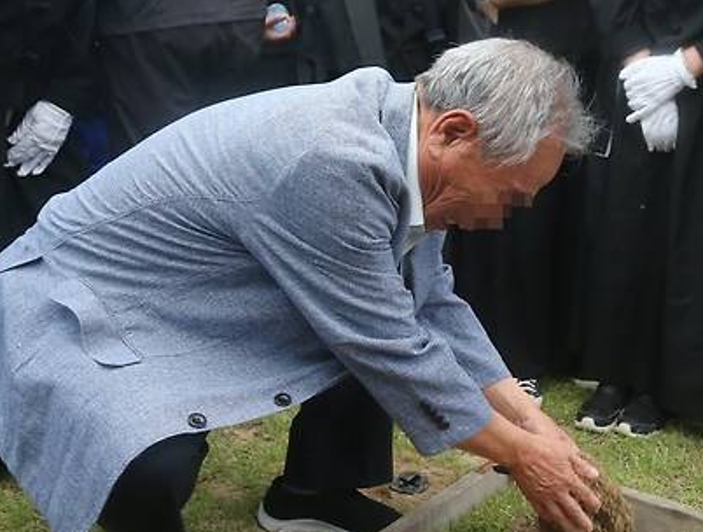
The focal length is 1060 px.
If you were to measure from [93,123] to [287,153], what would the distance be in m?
1.27

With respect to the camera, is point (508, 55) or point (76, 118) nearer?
point (508, 55)

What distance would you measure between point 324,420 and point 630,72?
1282mm

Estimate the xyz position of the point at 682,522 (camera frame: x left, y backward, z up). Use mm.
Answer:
(-722, -2300, -558)

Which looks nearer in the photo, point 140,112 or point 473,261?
point 140,112

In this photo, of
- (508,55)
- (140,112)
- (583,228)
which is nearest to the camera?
(508,55)

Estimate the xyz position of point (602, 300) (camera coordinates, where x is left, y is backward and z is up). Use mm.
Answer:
(-730, -3048, -99)

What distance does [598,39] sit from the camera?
10.1 ft

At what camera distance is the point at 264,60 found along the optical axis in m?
3.37

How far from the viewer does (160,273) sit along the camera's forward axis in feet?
6.05

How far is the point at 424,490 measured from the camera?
8.86 feet

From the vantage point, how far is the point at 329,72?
10.3 feet

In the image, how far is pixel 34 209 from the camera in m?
2.71

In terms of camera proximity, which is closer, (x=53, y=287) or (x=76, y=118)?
(x=53, y=287)

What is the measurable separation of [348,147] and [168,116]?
1116mm

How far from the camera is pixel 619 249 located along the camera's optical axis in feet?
9.80

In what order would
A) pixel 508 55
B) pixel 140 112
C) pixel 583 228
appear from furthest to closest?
1. pixel 583 228
2. pixel 140 112
3. pixel 508 55

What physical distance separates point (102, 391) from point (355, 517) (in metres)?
0.87

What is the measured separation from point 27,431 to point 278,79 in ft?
6.10

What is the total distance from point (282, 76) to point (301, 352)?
5.57 feet

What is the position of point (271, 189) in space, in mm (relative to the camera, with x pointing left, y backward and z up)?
(126, -1679, 121)

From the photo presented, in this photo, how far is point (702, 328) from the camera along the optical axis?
2.88 m

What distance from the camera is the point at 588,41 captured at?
10.3 ft
